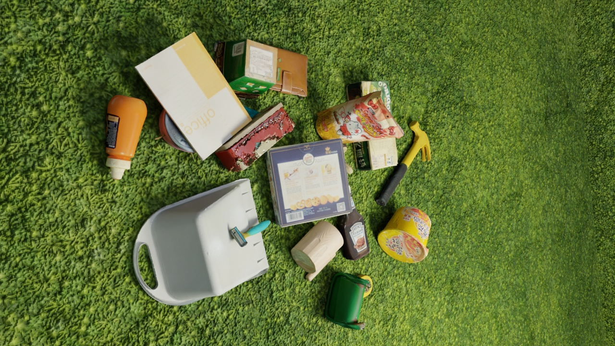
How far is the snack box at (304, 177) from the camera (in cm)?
103.4
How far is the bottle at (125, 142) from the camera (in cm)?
79.2
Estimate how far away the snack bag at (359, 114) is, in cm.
107.3
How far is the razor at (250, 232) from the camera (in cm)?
94.0
